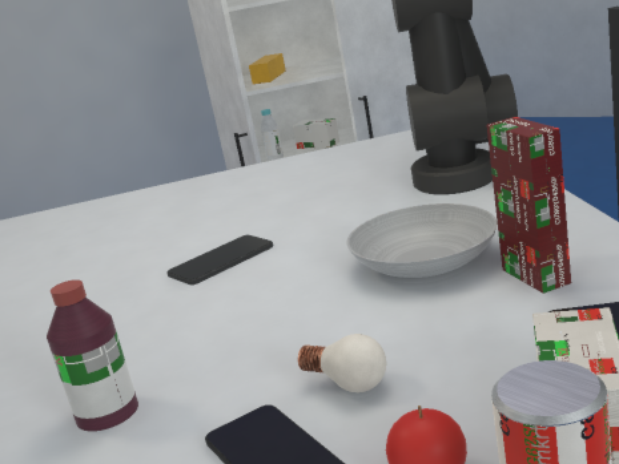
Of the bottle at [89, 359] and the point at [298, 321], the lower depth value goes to the bottle at [89, 359].
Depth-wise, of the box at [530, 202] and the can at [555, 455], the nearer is the can.
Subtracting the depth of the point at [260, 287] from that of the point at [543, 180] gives -20.2 cm.
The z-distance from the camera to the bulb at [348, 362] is 74.4 cm.
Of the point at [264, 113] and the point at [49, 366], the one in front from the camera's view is the point at [49, 366].
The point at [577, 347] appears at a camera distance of 63.4 cm.
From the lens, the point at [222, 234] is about 126.1 cm away.
